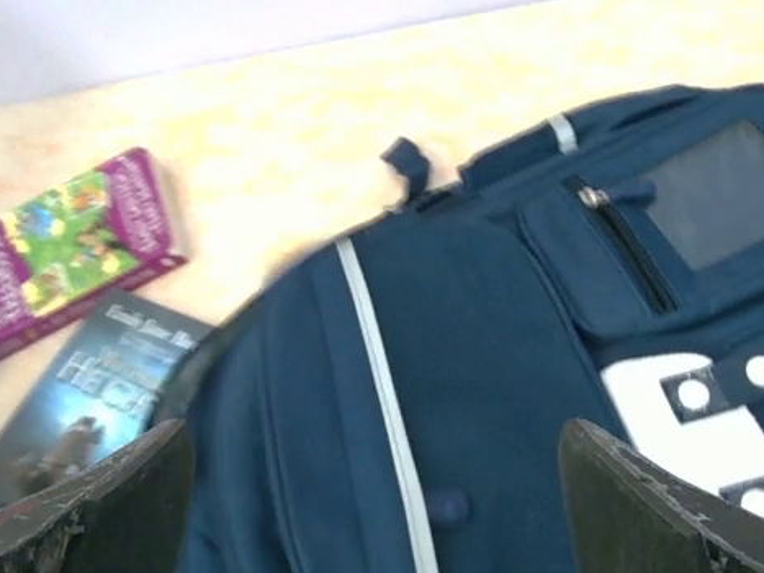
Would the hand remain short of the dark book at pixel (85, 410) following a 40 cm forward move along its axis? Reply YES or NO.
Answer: NO
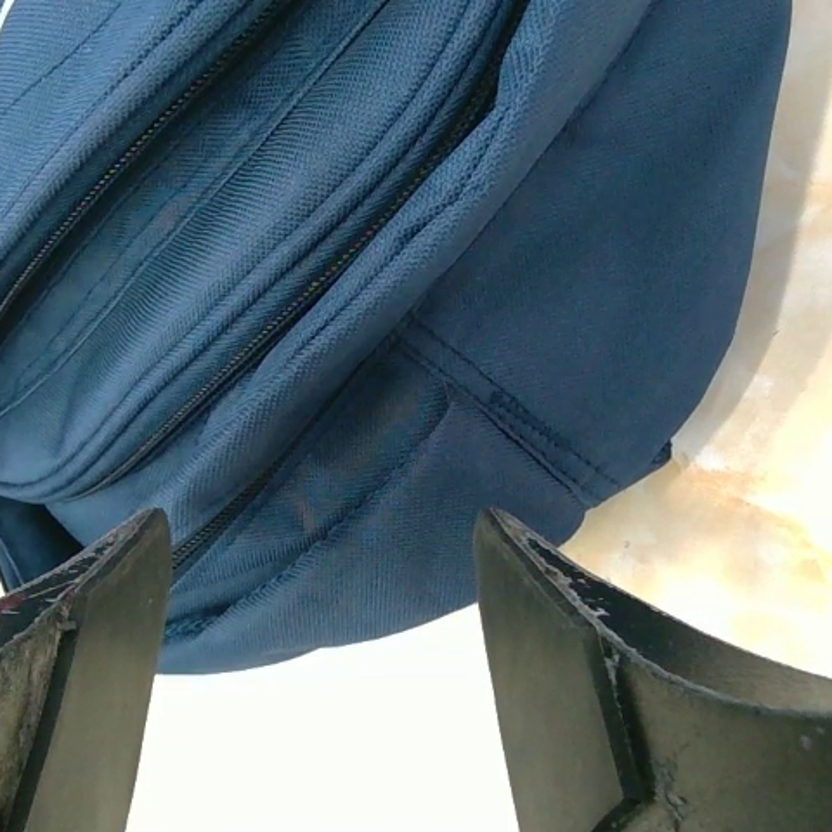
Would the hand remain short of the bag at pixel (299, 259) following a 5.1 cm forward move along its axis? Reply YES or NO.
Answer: NO
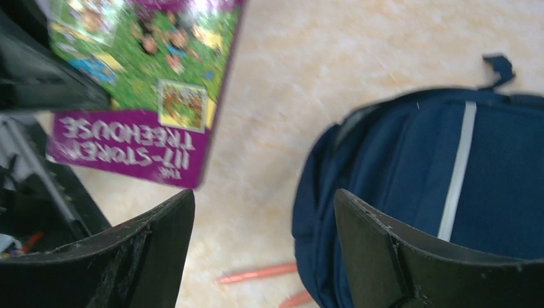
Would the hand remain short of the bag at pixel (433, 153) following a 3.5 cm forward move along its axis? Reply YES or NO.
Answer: YES
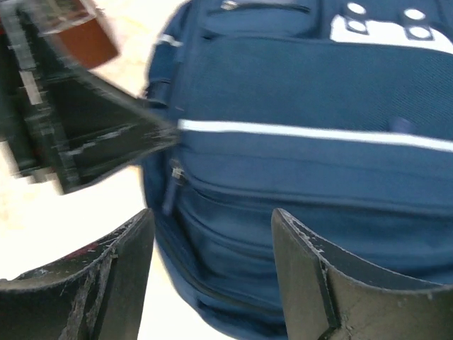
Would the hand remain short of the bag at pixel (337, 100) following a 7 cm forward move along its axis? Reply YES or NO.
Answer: YES
